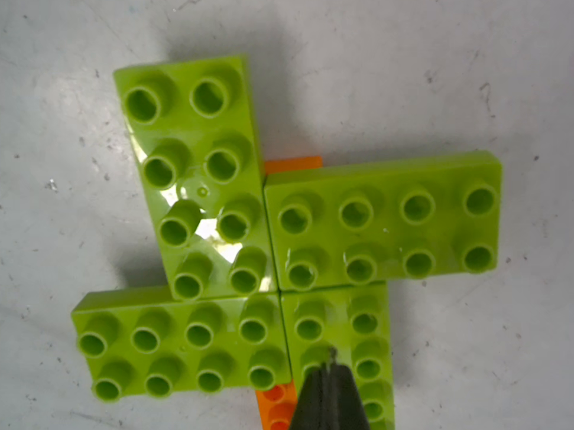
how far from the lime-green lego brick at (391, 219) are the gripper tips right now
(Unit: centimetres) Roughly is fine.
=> 4
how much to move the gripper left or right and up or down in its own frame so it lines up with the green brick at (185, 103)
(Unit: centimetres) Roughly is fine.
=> 4 left; 6 up
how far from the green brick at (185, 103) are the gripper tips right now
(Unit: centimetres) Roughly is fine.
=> 7
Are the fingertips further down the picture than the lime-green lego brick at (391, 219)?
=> yes
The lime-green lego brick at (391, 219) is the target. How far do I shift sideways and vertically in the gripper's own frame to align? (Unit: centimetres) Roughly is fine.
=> 2 right; 3 up
